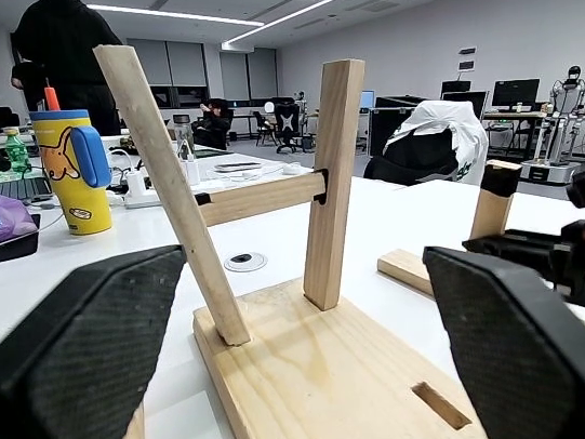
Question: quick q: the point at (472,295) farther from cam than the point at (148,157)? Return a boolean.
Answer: false

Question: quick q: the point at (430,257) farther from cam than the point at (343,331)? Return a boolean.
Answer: false

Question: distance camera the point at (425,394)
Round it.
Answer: 8 in

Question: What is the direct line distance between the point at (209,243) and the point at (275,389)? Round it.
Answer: 4 in

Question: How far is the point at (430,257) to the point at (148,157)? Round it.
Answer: 7 in

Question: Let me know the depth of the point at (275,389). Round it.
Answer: 8 in

